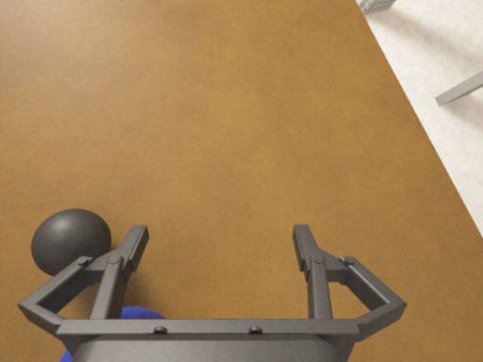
Prompt: Estimate the camera's range to the ball at (69, 239). (Unit: inches) Answer in JSON.
Response: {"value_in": 6.0}

Prompt: quick check: the ball at (69, 239) left or right of the tool tip
Answer in JSON.
Response: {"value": "left"}

Prompt: Tell me the gap between the fingertips and pixel (124, 131). (Unit: inches) Answer in JSON.
Response: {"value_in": 4.7}

Prompt: How far should I advance the hand so its fingertips are level with pixel (329, 217)? (Unit: inches) Answer in JSON.
Response: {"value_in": 2.6}

